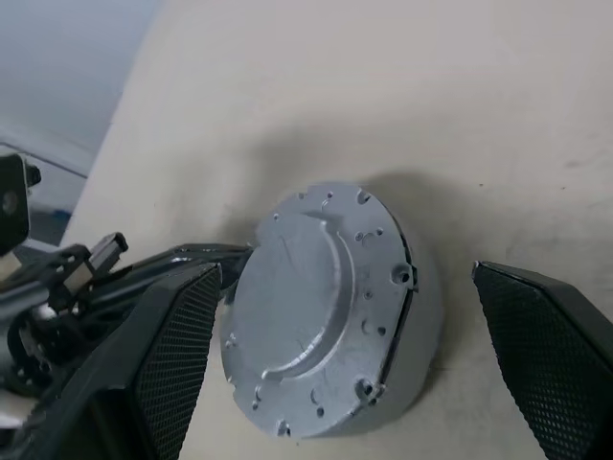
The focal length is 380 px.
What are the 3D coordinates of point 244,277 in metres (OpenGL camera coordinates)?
(-0.023, -0.019, -0.151)

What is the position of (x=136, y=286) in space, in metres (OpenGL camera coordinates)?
(-0.071, -0.024, -0.161)

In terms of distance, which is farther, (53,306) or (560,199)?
(53,306)

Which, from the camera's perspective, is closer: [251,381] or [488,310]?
[488,310]

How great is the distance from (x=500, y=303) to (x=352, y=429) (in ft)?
0.208

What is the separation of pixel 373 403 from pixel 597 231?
0.082 m

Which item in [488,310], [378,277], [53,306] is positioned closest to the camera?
[488,310]

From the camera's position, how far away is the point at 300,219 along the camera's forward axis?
5.52 inches

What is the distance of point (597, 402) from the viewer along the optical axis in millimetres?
61

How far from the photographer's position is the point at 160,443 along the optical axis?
63 millimetres

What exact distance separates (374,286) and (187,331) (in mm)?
58

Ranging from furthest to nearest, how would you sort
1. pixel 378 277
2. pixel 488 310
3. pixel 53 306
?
pixel 53 306 → pixel 378 277 → pixel 488 310

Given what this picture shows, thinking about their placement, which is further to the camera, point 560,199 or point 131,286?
point 131,286

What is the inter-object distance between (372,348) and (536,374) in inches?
1.71

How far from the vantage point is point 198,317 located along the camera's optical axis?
8.4 cm

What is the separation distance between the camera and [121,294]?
16.2 cm

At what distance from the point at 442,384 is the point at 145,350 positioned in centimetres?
9.9

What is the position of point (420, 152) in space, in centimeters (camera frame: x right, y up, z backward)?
(4.9, 3.3, -15.8)

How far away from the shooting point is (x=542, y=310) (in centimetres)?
7.1

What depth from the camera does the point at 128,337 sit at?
0.208 feet

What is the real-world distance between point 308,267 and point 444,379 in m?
0.057

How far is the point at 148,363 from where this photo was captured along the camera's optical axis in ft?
0.200

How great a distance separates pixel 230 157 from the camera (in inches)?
10.98
